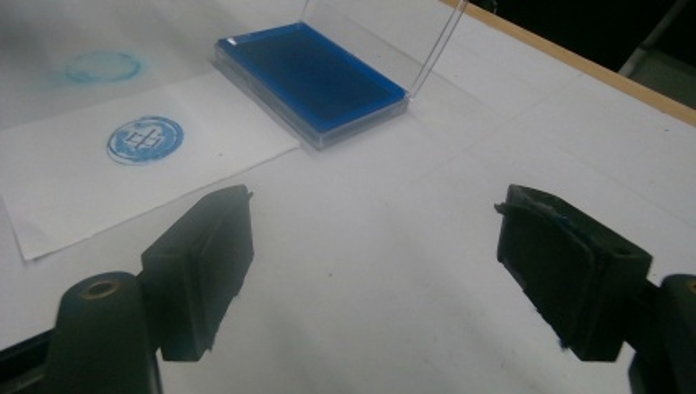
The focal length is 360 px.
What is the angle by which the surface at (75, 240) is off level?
0 deg.
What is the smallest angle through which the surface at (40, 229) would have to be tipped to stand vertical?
90 deg.
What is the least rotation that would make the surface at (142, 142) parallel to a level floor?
0 deg.
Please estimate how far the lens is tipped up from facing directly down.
43 deg.
